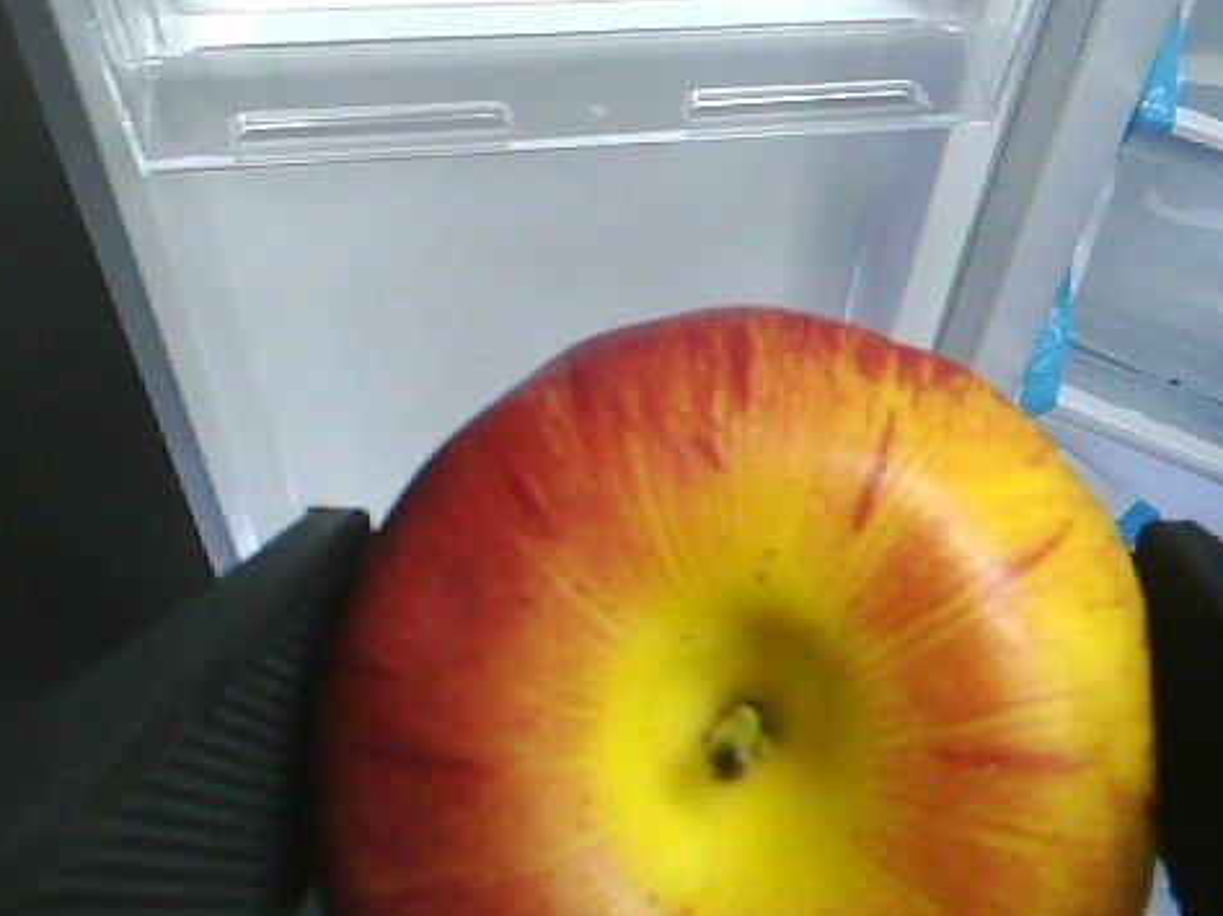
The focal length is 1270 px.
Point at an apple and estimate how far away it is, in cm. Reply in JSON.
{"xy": [743, 645], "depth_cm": 9.6}
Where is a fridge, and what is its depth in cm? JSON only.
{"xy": [1110, 55], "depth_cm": 58.6}
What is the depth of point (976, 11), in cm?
44.8
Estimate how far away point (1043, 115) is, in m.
0.566
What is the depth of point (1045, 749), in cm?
9.2
